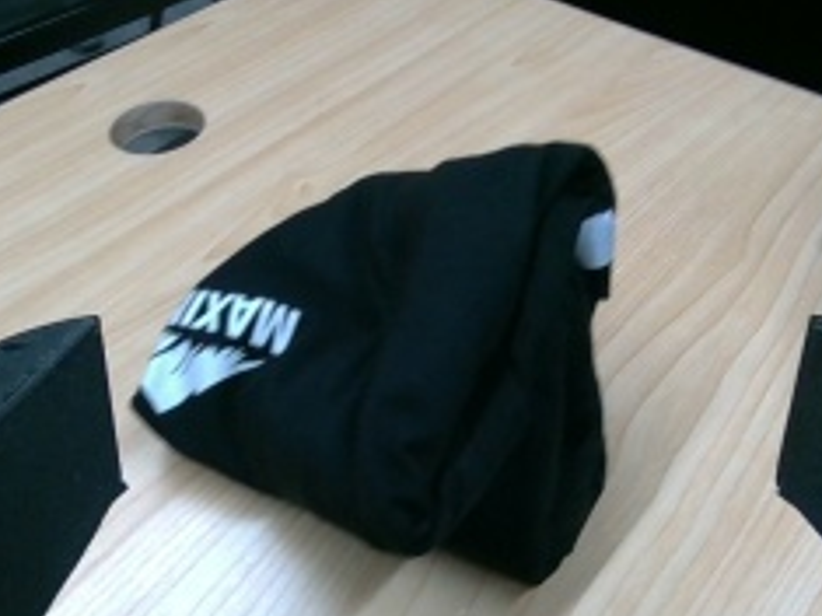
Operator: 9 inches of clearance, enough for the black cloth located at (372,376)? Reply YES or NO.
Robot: YES
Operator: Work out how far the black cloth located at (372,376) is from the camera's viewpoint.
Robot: about 196 millimeters
